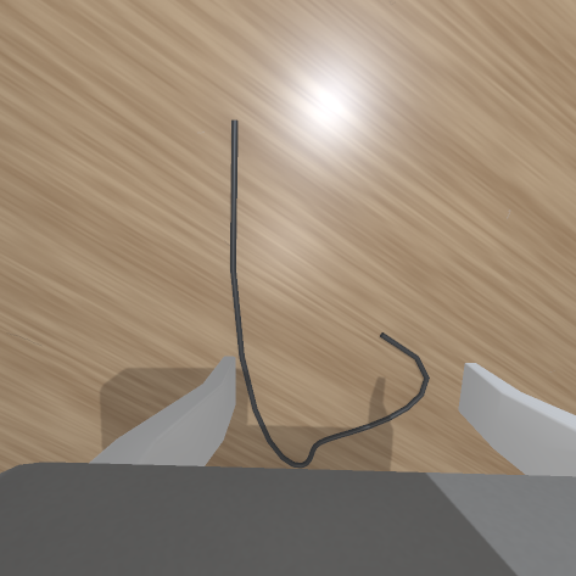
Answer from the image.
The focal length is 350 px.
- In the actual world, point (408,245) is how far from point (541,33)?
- 0.125 meters
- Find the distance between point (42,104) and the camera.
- 0.186 meters
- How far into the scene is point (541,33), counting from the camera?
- 0.188 meters
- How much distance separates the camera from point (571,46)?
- 0.190 meters
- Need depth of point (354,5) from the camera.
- 0.183 meters
